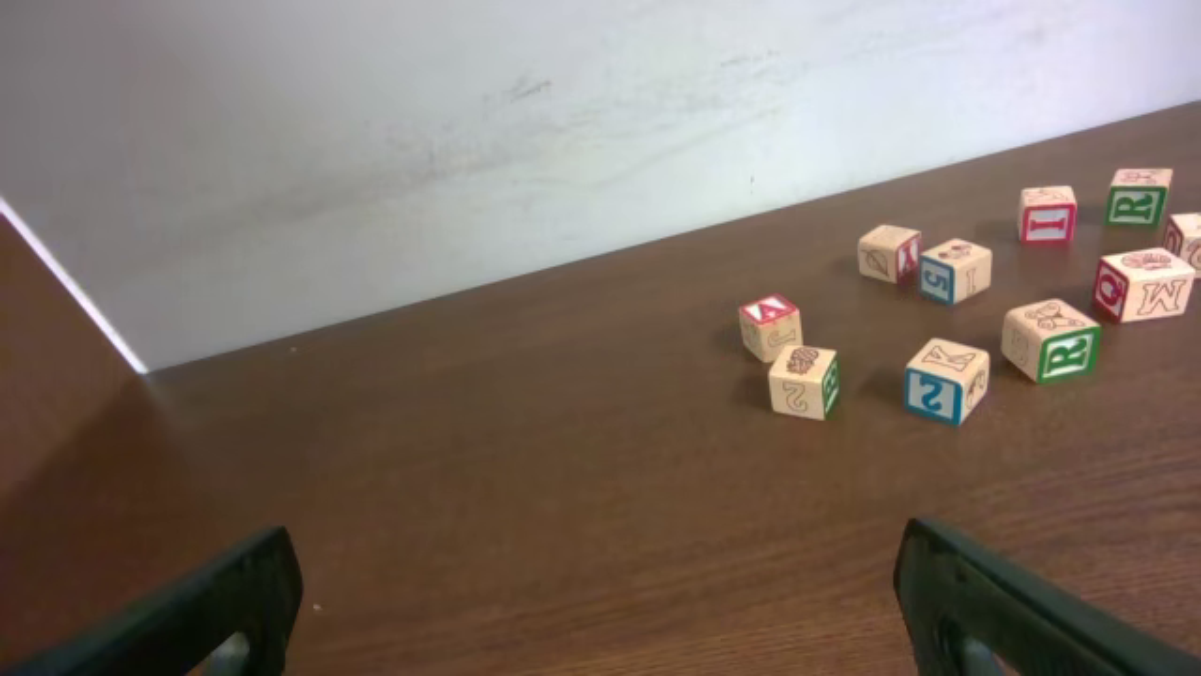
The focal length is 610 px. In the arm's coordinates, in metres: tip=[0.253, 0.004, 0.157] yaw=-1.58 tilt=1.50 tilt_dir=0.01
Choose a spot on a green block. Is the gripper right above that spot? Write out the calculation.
Green block: pixel (1070, 350)
Going straight down, the gripper lands: below the picture
Gap right in the picture ≈ 0.217 m
Gap up in the picture ≈ 0.206 m
Picture right, in the arm's axes = (cos(yaw), sin(yaw)) = (cos(-1.58), sin(-1.58)) = (-0.009, -1.000)
Picture up, in the arm's axes = (-sin(yaw), cos(yaw)) = (1.000, -0.009)
Move = gap right × picture right + gap up × picture up = 0.217 × (-0.009, -1.000) + 0.206 × (1.000, -0.009) = (0.204, -0.219) m
Target = tip + move = (0.253, 0.004) + (0.204, -0.219) = (0.457, -0.215) m
Length of the move = √(0.204² + (-0.219)²) = 0.299 m
Lined up (within 0.02 m)? 0.299 ≥ 0.02, so no
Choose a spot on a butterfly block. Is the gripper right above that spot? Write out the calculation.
Butterfly block: pixel (948, 367)
Going straight down, the gripper lands: below the picture
Gap right in the picture ≈ 0.150 m
Gap up in the picture ≈ 0.198 m
Picture right, in the arm's axes = (cos(yaw), sin(yaw)) = (cos(-1.58), sin(-1.58)) = (-0.009, -1.000)
Picture up, in the arm's axes = (-sin(yaw), cos(yaw)) = (1.000, -0.009)
Move = gap right × picture right + gap up × picture up = 0.150 × (-0.009, -1.000) + 0.198 × (1.000, -0.009) = (0.197, -0.152) m
Target = tip + move = (0.253, 0.004) + (0.197, -0.152) = (0.450, -0.148) m
Length of the move = √(0.197² + (-0.152)²) = 0.249 m
Lined up (within 0.02 m)? 0.249 ≥ 0.02, so no
